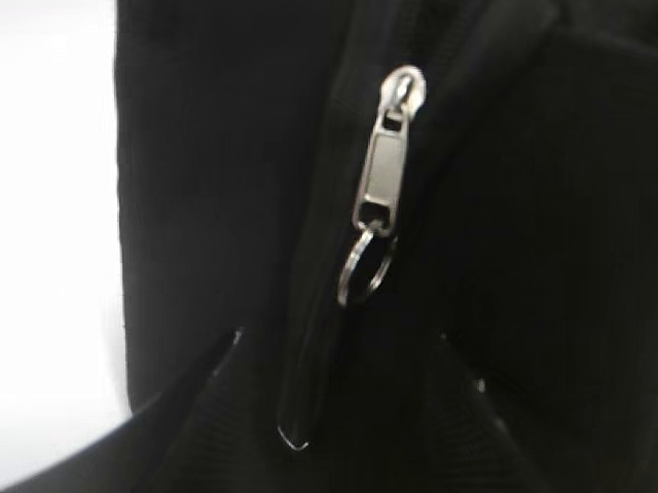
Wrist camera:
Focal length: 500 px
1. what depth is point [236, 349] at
roughly 10.2 cm
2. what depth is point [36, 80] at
roughly 32.6 cm
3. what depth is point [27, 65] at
roughly 34.1 cm
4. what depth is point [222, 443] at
roughly 9.1 cm
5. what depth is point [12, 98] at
roughly 30.5 cm
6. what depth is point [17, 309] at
roughly 20.5 cm
